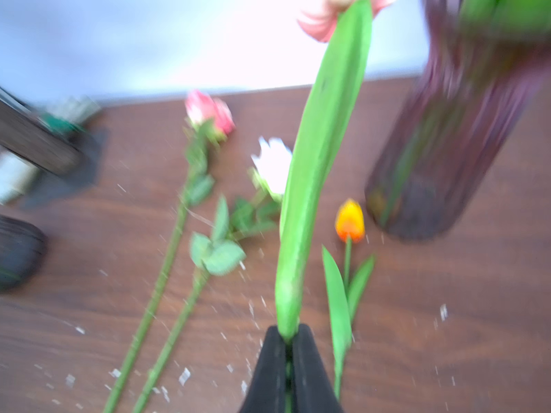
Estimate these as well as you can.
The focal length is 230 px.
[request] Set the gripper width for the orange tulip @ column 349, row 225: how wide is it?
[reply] 0.034 metres
